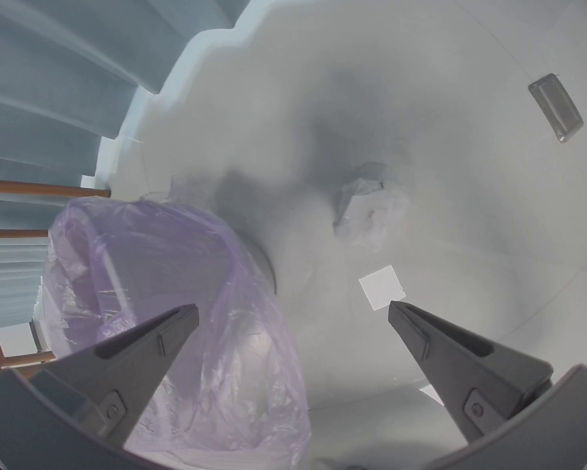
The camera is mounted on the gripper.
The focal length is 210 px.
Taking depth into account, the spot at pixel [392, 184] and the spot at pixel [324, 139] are 5 inches apart.
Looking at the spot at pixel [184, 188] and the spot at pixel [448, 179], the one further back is the spot at pixel [184, 188].
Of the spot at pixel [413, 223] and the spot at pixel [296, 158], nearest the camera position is the spot at pixel [413, 223].
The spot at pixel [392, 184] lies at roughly 8 inches from the camera.
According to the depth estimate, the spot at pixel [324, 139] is 11 inches from the camera.
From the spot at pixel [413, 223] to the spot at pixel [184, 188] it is 16 inches.
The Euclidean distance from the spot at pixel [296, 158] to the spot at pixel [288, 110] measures 3 inches.
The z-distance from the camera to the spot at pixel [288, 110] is 12 inches.
